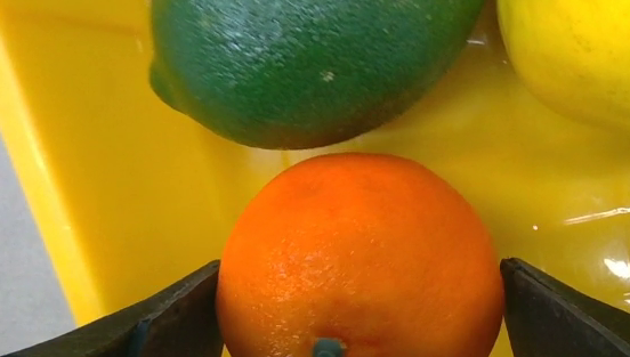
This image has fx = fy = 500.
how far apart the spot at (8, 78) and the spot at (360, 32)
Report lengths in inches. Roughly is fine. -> 3 inches.
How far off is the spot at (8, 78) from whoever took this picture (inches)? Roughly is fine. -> 5 inches.
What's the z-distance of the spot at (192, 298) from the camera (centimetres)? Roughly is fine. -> 12 centimetres.
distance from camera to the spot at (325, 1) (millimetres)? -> 101 millimetres.
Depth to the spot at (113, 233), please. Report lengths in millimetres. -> 138 millimetres.
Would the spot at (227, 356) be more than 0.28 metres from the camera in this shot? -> No.
